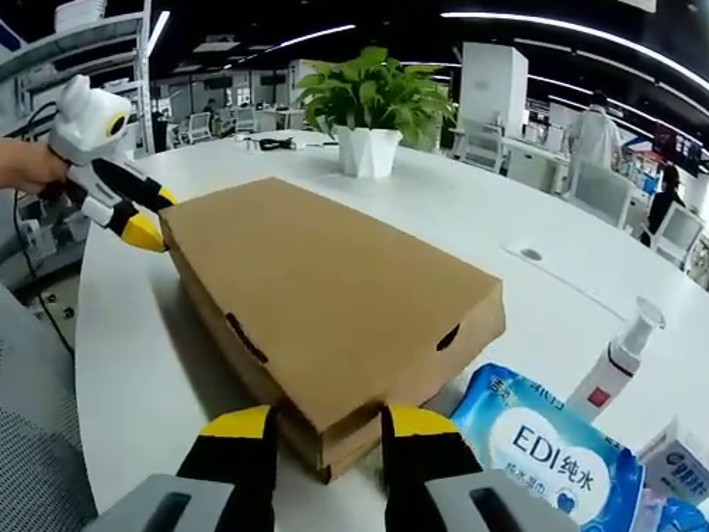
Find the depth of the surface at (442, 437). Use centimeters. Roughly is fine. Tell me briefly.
The camera is separated from the surface at (442, 437) by 8 centimeters.
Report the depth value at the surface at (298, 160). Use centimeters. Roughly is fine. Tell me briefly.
From the viewpoint of this photo, the surface at (298, 160) is 88 centimeters away.
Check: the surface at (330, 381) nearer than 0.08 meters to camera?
no
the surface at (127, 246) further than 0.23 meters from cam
yes
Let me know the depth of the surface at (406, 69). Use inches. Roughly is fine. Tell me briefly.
From the viewpoint of this photo, the surface at (406, 69) is 23 inches away.
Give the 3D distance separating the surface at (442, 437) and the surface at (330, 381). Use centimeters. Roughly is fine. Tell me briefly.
Straight-line distance, the surface at (442, 437) to the surface at (330, 381): 5 centimeters.
